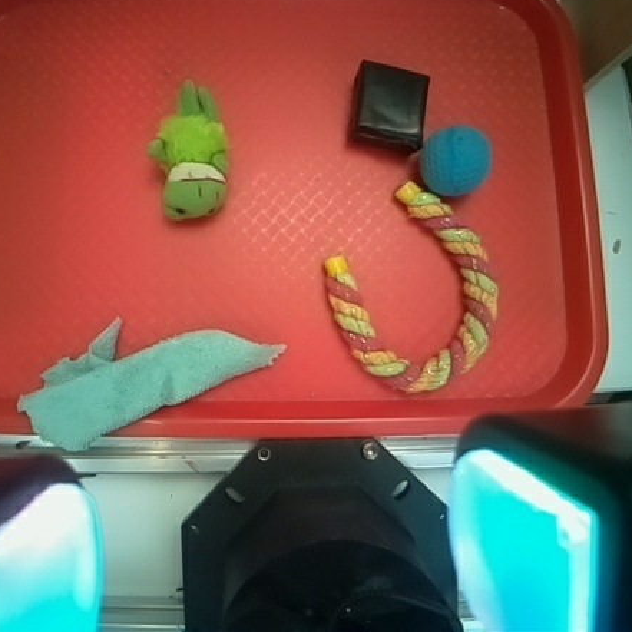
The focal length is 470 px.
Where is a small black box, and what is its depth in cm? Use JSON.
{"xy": [389, 105], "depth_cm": 27.9}
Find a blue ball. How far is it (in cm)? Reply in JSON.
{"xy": [456, 159], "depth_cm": 26.6}
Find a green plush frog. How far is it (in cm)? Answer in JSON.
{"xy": [191, 172], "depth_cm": 26.8}
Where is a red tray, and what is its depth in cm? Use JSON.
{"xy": [46, 333], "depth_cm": 28.5}
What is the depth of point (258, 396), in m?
0.286
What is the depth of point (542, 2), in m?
0.295
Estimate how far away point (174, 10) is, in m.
0.304
